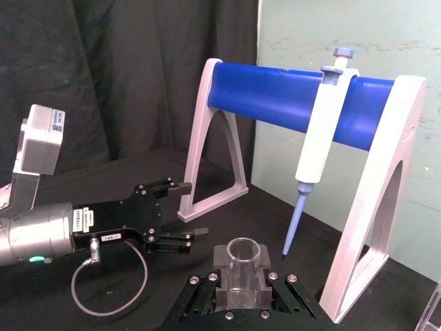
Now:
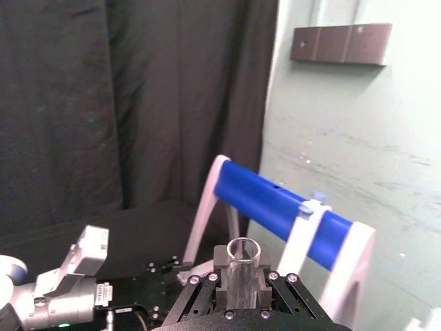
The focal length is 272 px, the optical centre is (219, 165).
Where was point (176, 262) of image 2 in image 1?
[172, 183]
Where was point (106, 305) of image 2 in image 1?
[87, 230]
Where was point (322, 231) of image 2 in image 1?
[352, 104]
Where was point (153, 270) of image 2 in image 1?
[143, 192]
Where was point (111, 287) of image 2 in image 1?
[91, 212]
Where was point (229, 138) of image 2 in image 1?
hidden
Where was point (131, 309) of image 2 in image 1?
[120, 235]
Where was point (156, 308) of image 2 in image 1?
[151, 231]
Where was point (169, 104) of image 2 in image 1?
[146, 32]
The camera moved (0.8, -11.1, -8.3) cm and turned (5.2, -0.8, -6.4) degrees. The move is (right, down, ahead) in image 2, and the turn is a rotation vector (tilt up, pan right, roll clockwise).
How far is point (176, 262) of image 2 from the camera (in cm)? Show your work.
Same point in image 1: (172, 183)
Lens distortion: small
Without the rotation = (172, 183) rotated by (-5.2, 0.8, 6.4) degrees = (172, 203)
Shift in y = 203 - 262 = -59 px
Pixels from centre = 203 - 165 = 38 px
Depth = (focal length · move down - pixels from centre · move ahead) / shift = (272 · (-11.1) - 38 · (-8.3)) / (-59) = (-3019.2 - (-315.4)) / (-59) = -2703.8 / (-59) = 45.8 cm
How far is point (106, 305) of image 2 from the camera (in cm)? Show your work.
Same point in image 1: (87, 230)
Lens distortion: small
Without the rotation = (87, 230) rotated by (-5.2, 0.8, 6.4) degrees = (81, 241)
Shift in y = 241 - 305 = -64 px
Pixels from centre = 241 - 165 = 76 px
Depth = (focal length · move down - pixels from centre · move ahead) / shift = (272 · (-11.1) - 76 · (-8.3)) / (-64) = (-3019.2 - (-630.8)) / (-64) = -2388.4 / (-64) = 37.3 cm
